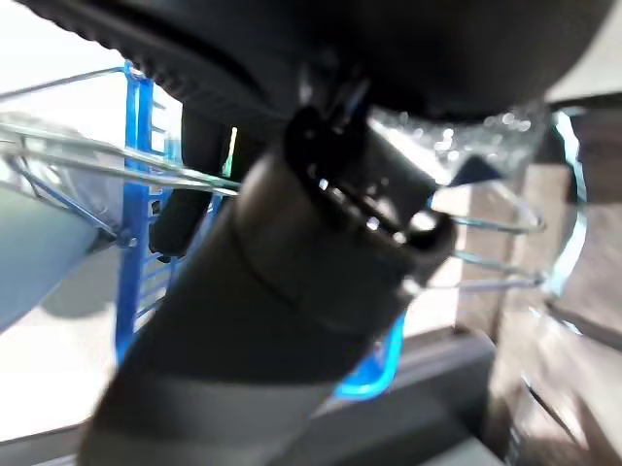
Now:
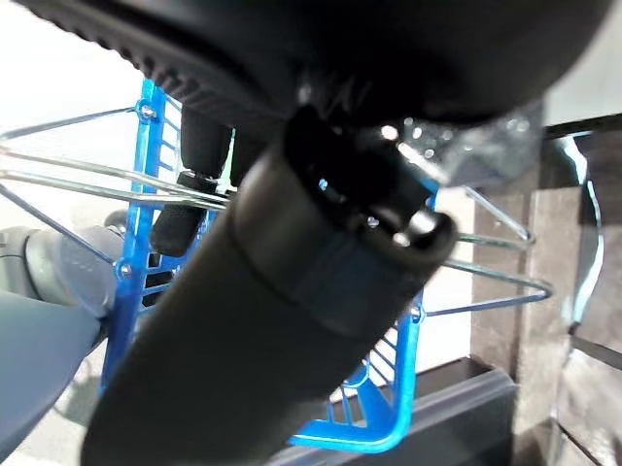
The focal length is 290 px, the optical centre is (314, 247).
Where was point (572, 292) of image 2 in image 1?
[552, 265]
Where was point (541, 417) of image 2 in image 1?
[514, 379]
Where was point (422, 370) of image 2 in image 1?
[409, 334]
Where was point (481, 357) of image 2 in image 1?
[464, 321]
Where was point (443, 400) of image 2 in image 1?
[430, 358]
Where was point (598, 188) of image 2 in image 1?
[584, 168]
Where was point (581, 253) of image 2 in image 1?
[565, 230]
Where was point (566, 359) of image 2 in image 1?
[542, 328]
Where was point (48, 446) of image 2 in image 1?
[46, 389]
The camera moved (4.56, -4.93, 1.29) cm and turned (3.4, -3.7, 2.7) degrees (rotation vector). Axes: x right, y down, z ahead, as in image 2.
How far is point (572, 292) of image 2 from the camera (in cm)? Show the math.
In image 1: (552, 265)
Lens distortion: small
With the camera's turn undone = (552, 265) rotated by (-3.4, 3.7, -2.7) degrees = (587, 271)
Shift in y = 271 − 292 = -21 px
Pixels from centre = 271 − 247 = 24 px
Depth = (focal length × move down − pixels from centre × move ahead) / shift = (290 × (-4.93) − 24 × 1.29) / (-21) = (-1429.7 − 30.96) / (-21) = -1460.66 / (-21) = 69.6 cm
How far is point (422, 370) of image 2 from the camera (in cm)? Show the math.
In image 1: (409, 334)
Lens distortion: small
With the camera's turn undone = (409, 334) rotated by (-3.4, 3.7, -2.7) degrees = (437, 350)
Shift in y = 350 − 370 = -20 px
Pixels from centre = 350 − 247 = 103 px
Depth = (focal length × move down − pixels from centre × move ahead) / shift = (290 × (-4.93) − 103 × 1.29) / (-20) = (-1429.7 − 132.87) / (-20) = -1562.57 / (-20) = 78.1 cm
